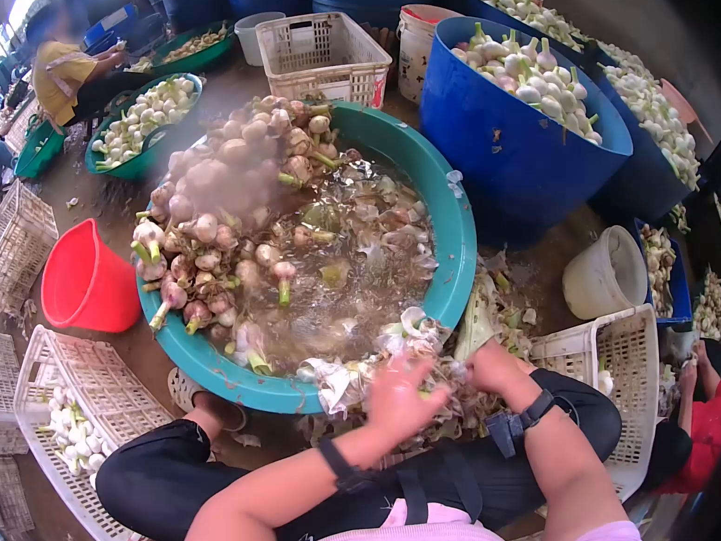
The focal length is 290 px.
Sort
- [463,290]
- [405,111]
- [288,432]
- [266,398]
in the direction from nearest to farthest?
[266,398] < [463,290] < [288,432] < [405,111]

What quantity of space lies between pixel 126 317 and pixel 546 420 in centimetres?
91.2

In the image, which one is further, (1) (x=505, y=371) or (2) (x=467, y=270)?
(2) (x=467, y=270)

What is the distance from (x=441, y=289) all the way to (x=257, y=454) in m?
0.596

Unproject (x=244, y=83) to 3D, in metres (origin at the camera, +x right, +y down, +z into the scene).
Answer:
(-0.478, -0.828, 0.986)

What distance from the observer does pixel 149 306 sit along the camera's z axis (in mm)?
461

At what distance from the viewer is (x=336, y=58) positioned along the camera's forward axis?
3.403 ft

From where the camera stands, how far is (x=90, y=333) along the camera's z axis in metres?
0.611

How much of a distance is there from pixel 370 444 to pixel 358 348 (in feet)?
0.906

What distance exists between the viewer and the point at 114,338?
2.015 ft

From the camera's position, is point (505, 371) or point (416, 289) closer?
point (505, 371)

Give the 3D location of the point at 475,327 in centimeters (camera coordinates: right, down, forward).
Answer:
(26.1, 12.5, 59.7)

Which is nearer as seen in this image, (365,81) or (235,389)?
(235,389)

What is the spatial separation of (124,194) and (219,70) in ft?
2.671

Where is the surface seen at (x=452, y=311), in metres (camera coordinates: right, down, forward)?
(0.174, 0.076, 0.516)

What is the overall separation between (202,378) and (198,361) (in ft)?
0.113

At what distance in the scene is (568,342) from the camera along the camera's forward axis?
0.520 meters

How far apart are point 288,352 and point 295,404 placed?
13.3 centimetres

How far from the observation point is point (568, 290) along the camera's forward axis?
76.6 centimetres

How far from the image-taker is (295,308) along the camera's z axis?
0.580 meters

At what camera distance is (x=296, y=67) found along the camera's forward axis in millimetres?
1020

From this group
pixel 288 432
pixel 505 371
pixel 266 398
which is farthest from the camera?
pixel 288 432

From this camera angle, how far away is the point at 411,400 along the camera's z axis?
0.337 meters
